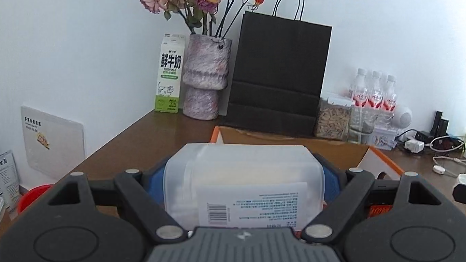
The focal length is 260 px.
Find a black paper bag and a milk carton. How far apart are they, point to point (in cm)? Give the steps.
Black paper bag: at (281, 55), depth: about 69.4 cm
Milk carton: at (172, 52), depth: about 71.3 cm
Difference in the image plane: about 31.4 cm
Depth difference = 71.3 - 69.4 = 1.9 cm
Distance = sqrt(difference in the image plane^2 + depth difference^2) = sqrt(31.4^2 + 1.9^2) = 31.5 cm
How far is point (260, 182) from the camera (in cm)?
10.8
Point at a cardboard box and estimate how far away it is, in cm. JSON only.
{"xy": [344, 155], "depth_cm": 49.4}
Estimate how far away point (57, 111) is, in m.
0.855
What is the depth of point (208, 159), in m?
0.114
